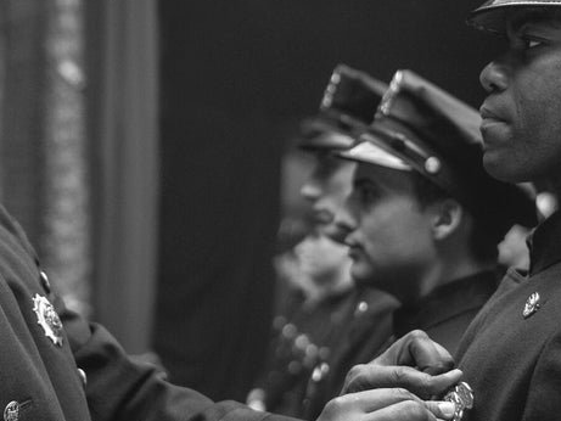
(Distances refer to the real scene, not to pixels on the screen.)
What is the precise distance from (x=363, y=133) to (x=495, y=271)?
42cm

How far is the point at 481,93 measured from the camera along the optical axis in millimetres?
6996

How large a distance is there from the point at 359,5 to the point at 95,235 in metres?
2.08

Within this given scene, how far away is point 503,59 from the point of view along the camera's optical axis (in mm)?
1794

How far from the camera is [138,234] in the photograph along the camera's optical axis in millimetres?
8832

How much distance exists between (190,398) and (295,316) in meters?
4.71

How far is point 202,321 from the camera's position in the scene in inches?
343

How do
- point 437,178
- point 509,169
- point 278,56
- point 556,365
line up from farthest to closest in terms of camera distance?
point 278,56 → point 437,178 → point 509,169 → point 556,365

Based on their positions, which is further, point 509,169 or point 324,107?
point 324,107

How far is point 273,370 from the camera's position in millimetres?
6549

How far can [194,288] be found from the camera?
8730mm

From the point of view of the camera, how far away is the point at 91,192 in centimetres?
867

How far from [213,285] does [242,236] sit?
338mm

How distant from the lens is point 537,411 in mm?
1509

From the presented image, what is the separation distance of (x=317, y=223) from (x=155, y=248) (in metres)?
4.09

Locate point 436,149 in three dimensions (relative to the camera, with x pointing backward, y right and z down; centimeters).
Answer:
(-302, 32, -13)

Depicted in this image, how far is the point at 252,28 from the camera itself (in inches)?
335

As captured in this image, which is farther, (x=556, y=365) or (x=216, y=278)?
(x=216, y=278)

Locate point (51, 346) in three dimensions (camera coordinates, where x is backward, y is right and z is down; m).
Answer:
(-1.96, -0.31, 0.18)

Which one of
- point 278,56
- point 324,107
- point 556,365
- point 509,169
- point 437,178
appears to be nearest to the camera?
point 556,365

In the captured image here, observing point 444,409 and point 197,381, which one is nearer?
point 444,409

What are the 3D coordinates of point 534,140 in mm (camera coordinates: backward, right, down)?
(-1753, 301, -83)

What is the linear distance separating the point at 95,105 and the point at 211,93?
0.69m
